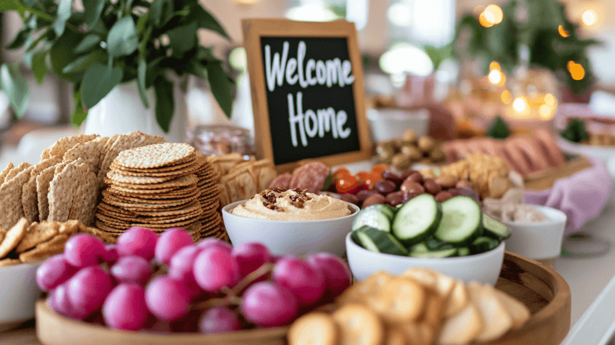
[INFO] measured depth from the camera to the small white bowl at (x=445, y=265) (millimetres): 480
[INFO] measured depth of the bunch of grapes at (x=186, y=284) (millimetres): 431
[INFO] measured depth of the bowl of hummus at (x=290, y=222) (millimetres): 555
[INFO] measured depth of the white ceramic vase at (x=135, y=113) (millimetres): 812
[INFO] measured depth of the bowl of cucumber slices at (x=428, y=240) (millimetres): 508
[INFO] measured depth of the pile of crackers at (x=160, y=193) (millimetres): 579
